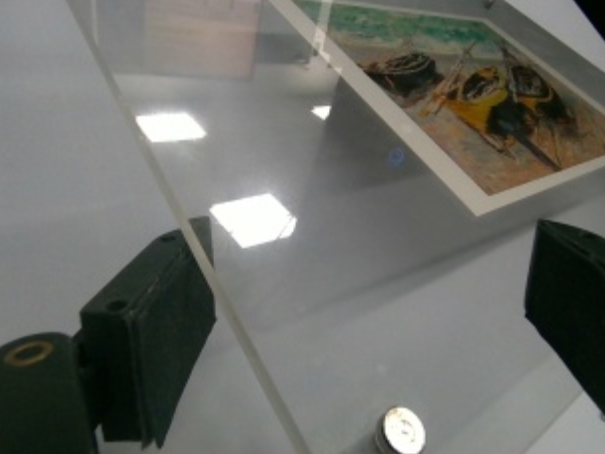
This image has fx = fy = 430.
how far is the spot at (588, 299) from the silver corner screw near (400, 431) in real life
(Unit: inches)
1.7 in.
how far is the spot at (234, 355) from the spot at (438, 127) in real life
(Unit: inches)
3.9 in.
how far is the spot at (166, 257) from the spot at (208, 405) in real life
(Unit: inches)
2.5 in.
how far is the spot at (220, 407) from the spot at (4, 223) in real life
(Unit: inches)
3.0 in.
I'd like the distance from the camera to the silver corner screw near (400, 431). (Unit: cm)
6.2 cm.
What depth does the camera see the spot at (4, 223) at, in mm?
120 mm.
